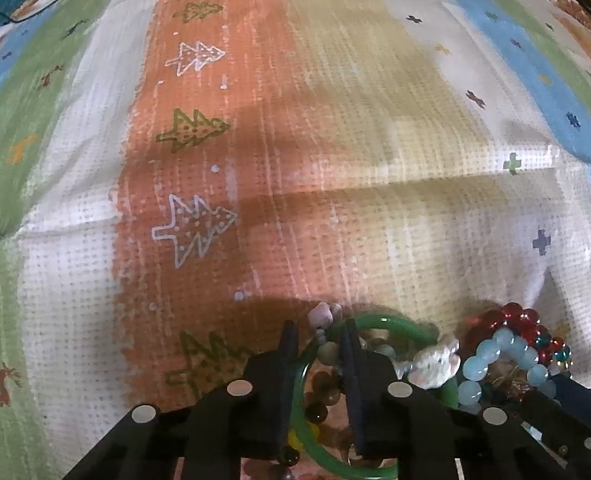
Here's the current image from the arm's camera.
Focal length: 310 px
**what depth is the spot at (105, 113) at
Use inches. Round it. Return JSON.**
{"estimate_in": 6}

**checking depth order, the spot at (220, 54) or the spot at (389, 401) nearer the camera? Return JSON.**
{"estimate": "spot at (389, 401)"}

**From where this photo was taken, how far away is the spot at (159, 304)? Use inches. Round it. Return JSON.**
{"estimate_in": 5}

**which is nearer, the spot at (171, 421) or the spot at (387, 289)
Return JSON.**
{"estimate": "spot at (171, 421)"}

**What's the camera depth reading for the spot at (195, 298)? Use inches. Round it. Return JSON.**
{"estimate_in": 5}

